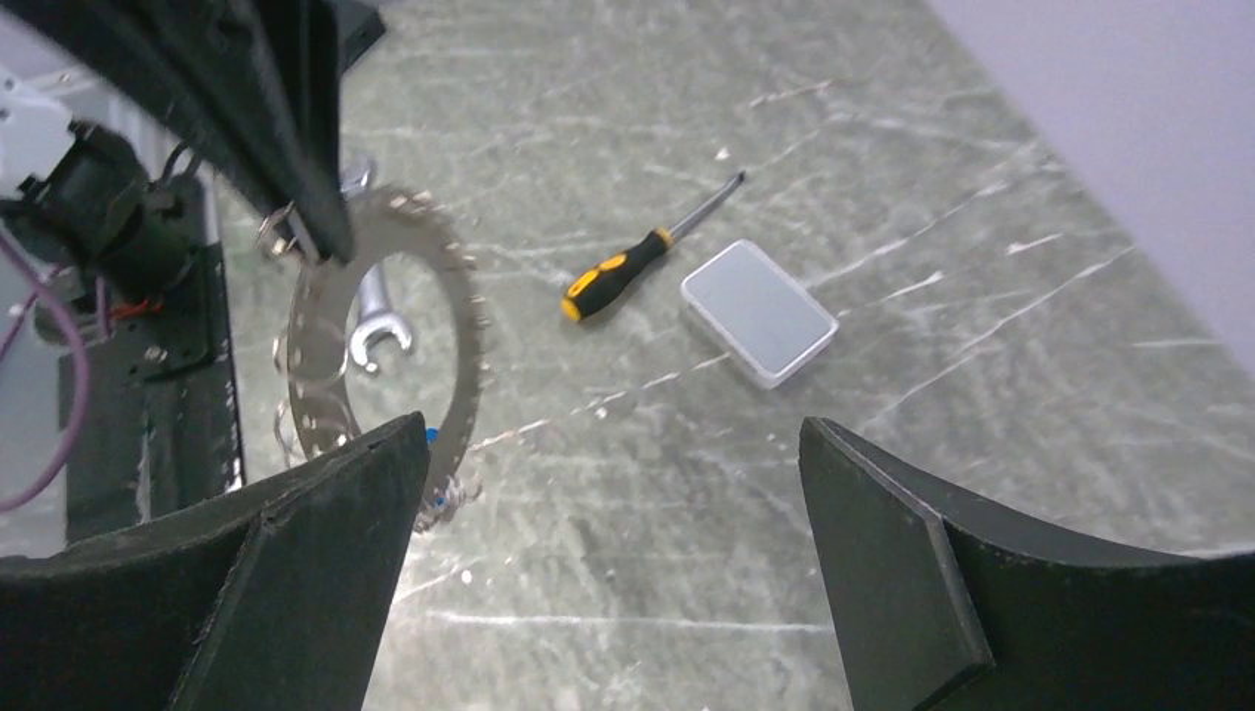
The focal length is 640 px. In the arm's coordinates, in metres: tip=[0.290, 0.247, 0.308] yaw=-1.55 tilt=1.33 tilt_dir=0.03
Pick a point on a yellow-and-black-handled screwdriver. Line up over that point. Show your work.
Yellow-and-black-handled screwdriver: at (622, 273)
Going straight down, the gripper lands at: (646, 587)
Offset right in the picture: about -0.017 m
Offset up in the picture: about 0.224 m
Picture right, in the arm's axes = (cos(yaw), sin(yaw)) = (cos(-1.55), sin(-1.55)) = (0.021, -1.000)
Picture up, in the arm's axes = (-sin(yaw), cos(yaw)) = (1.000, 0.021)
Move = offset right * picture right + offset up * picture up = -0.017 * (0.021, -1.000) + 0.224 * (1.000, 0.021) = (0.224, 0.022) m
Target = tip + move = (0.290, 0.247) + (0.224, 0.022) = (0.514, 0.269) m
Length of the move = sqrt(0.224^2 + 0.022^2) = 0.225 m
Lined up to begin with (within 0.02 m)? 0.225 >= 0.02, so no
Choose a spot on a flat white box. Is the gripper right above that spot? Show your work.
Flat white box: at (758, 311)
Going straight down, the gripper lands at: (646, 587)
Offset right in the picture: about 0.083 m
Offset up in the picture: about 0.189 m
Picture right, in the arm's axes = (cos(yaw), sin(yaw)) = (cos(-1.55), sin(-1.55)) = (0.021, -1.000)
Picture up, in the arm's axes = (-sin(yaw), cos(yaw)) = (1.000, 0.021)
Move = offset right * picture right + offset up * picture up = 0.083 * (0.021, -1.000) + 0.189 * (1.000, 0.021) = (0.191, -0.079) m
Target = tip + move = (0.290, 0.247) + (0.191, -0.079) = (0.481, 0.168) m
Length of the move = sqrt(0.191^2 + (-0.079)^2) = 0.207 m
Lined up (within 0.02 m)? 0.207 >= 0.02, so no
